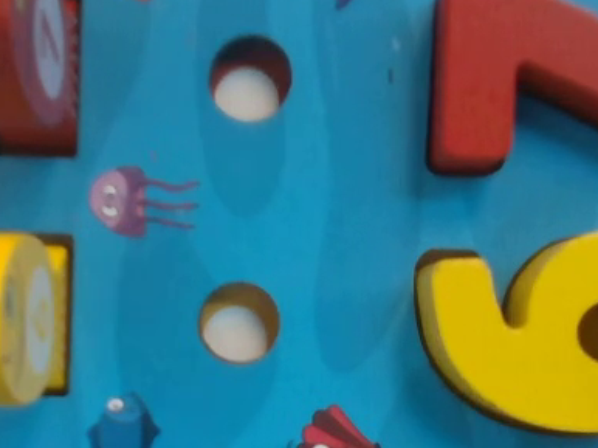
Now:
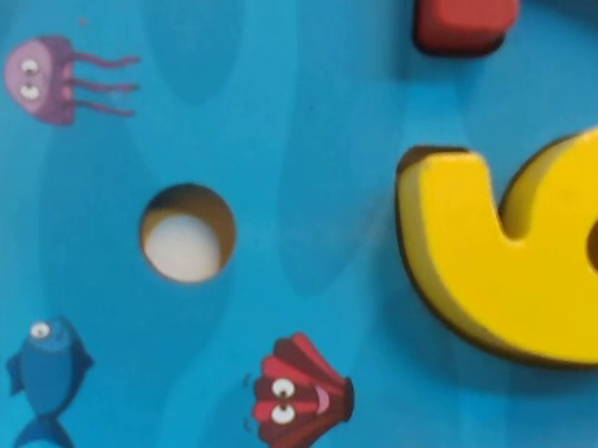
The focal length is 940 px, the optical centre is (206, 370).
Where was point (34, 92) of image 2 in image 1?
[113, 211]
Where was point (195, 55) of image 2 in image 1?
[245, 177]
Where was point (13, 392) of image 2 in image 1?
out of view
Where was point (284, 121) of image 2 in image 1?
[319, 230]
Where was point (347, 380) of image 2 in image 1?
[376, 445]
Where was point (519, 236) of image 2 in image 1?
[519, 325]
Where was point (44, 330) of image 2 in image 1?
[118, 405]
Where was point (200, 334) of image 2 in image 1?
[250, 407]
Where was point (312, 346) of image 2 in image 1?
[345, 417]
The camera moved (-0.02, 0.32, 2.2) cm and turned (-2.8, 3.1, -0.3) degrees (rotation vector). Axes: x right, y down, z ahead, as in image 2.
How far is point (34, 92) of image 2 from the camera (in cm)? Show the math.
In image 1: (113, 211)
Lens distortion: small
Corrected for the turn = (113, 211) rotated by (2.8, -3.1, 0.3) degrees = (61, 161)
Parallax in y = 161 - 92 = 69 px
Pixels from centre = 161 - 370 = -209 px
Depth = (focal length * move down - pixels from centre * move ahead) / parallax = (940 * 0.32 - (-209) * 2.2) / 69 = (300.8 - (-459.8)) / 69 = 760.6 / 69 = 11.0 cm
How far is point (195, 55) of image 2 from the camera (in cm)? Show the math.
In image 1: (245, 177)
Lens distortion: small
Corrected for the turn = (245, 177) rotated by (2.8, -3.1, 0.3) degrees = (195, 129)
Parallax in y = 129 - 55 = 74 px
Pixels from centre = 129 - 370 = -241 px
Depth = (focal length * move down - pixels from centre * move ahead) / parallax = (940 * 0.32 - (-241) * 2.2) / 74 = (300.8 - (-530.2)) / 74 = 831 / 74 = 11.2 cm
